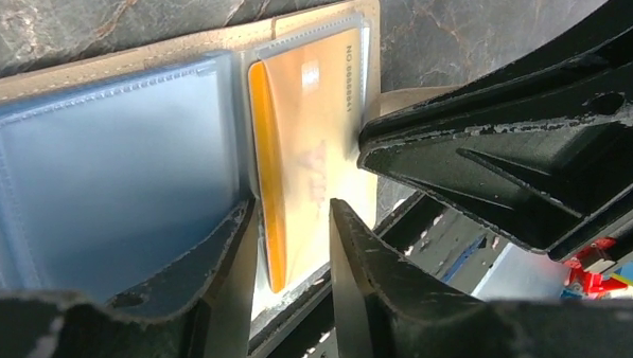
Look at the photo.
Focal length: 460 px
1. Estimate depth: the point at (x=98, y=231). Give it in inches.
approximately 4.3 inches
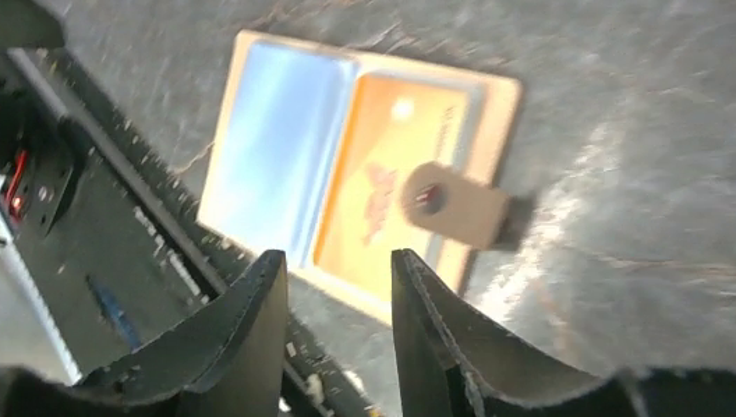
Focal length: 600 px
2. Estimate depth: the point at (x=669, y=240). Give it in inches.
approximately 7.4 inches
